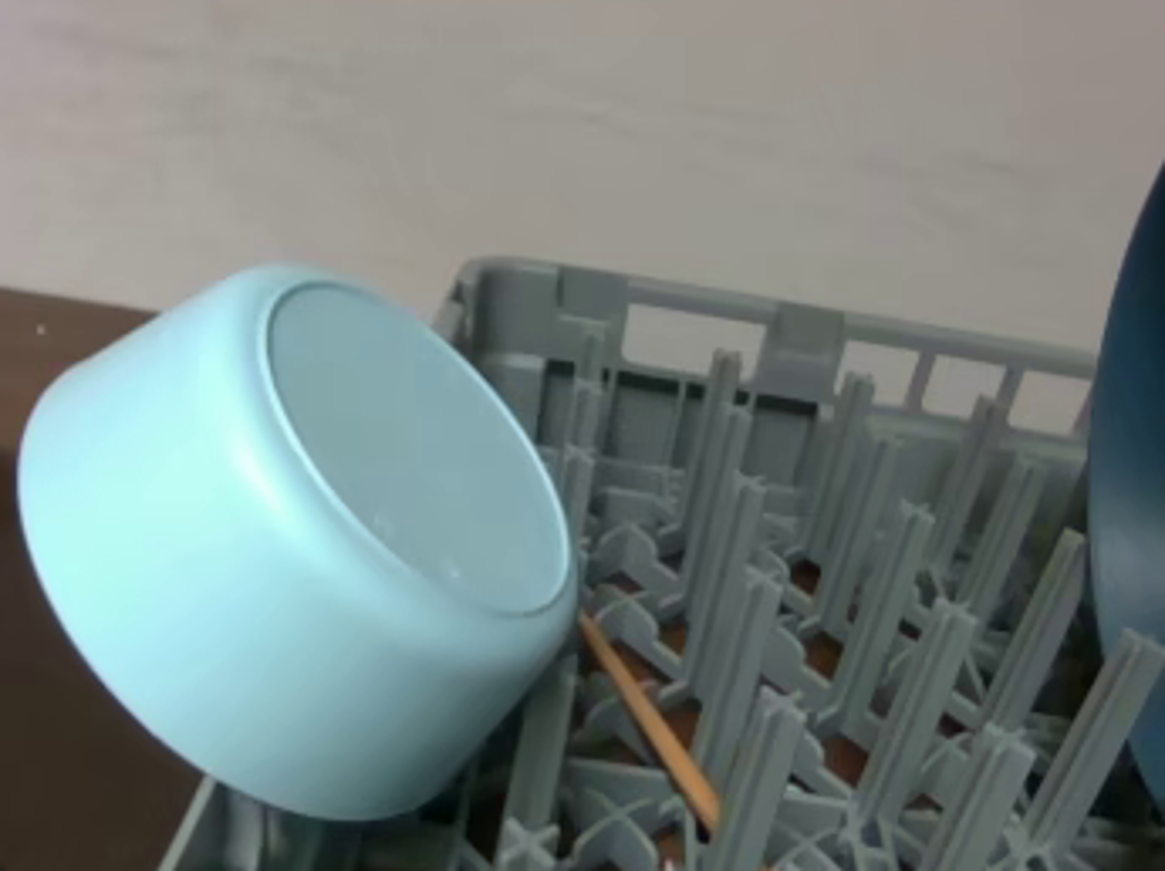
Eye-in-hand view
For the white bowl, the width is 10.2 centimetres.
As far as I can tell, the white bowl is 17.9 centimetres from the camera.
